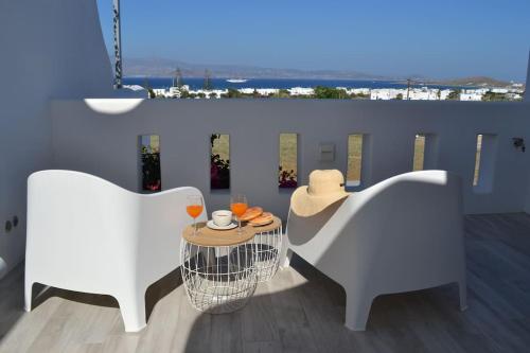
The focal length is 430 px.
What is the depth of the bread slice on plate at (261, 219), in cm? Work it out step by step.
Edges: (251, 226), (272, 213)
Real size ≈ 14.2 cm
Size in pixels = √((272 − 251)² + (226 − 213)²) = 25 px
Distance from the camera = focal length × real size ÷ size in pixels = 430 × 14.2 ÷ 25 = 244.2 cm
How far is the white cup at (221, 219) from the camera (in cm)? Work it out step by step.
Edges: (212, 218), (232, 218)
Real size ≈ 11.2 cm
Size in pixels = 232 − 212 = 20 px
Distance from the camera = focal length × real size ÷ size in pixels = 430 × 11.2 ÷ 20 = 240.8 cm
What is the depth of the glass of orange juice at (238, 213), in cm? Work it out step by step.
Edges: (239, 194), (239, 229)
Real size ≈ 18.6 cm
Size in pixels = 229 − 194 = 35 px
Distance from the camera = focal length × real size ÷ size in pixels = 430 × 18.6 ÷ 35 = 228.5 cm
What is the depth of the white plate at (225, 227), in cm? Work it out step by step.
Edges: (206, 224), (237, 226)
Real size ≈ 17.3 cm
Size in pixels = √((237 − 206)² + (226 − 224)²) = 31 px
Distance from the camera = focal length × real size ÷ size in pixels = 430 × 17.3 ÷ 31 = 240.0 cm
